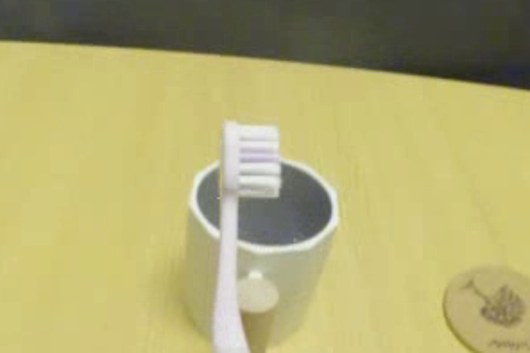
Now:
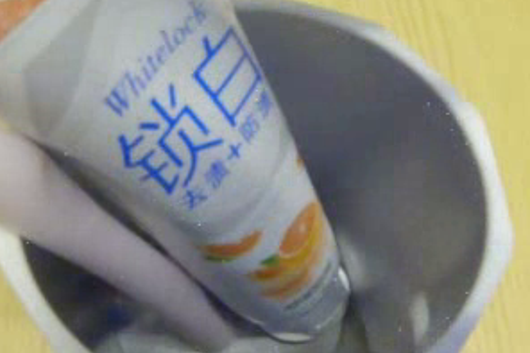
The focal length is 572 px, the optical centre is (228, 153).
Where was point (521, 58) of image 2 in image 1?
[405, 203]
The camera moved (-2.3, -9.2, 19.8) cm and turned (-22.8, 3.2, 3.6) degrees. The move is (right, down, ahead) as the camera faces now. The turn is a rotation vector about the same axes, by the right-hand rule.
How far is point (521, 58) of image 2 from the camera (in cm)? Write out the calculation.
In image 1: (405, 203)
Lens distortion: too large to triangulate
Estimated depth ≈ 24.4 cm
